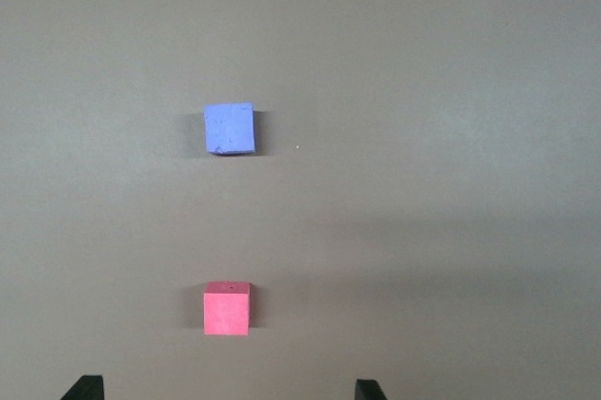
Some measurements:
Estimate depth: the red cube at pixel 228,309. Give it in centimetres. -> 57.3
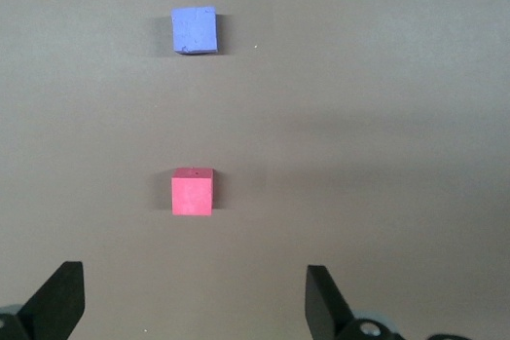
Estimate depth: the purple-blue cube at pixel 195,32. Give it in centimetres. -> 52.9
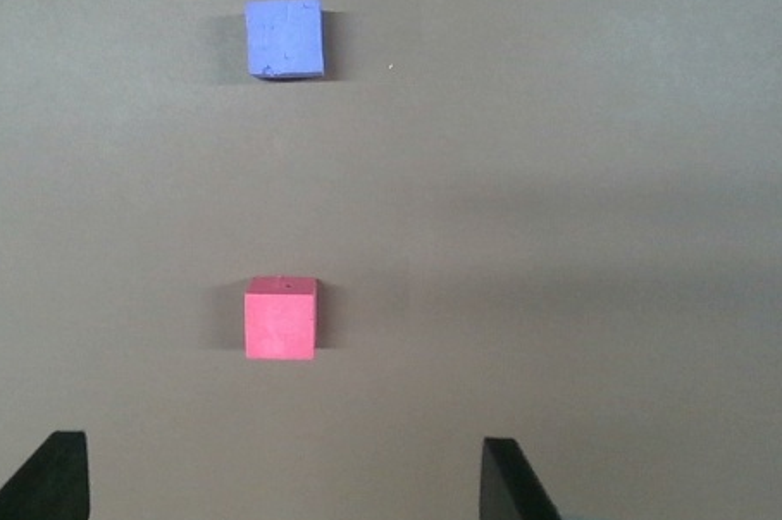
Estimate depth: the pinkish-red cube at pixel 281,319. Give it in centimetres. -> 58.0
